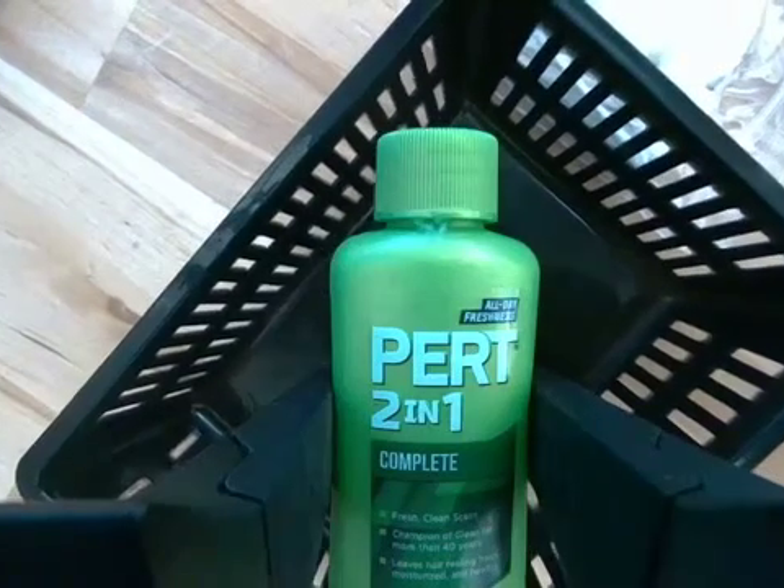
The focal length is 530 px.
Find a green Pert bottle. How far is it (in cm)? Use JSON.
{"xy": [433, 278], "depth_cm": 8.2}
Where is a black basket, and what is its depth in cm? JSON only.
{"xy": [712, 311], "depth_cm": 13.6}
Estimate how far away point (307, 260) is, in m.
0.150
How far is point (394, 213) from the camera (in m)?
0.088
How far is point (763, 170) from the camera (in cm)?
9.9
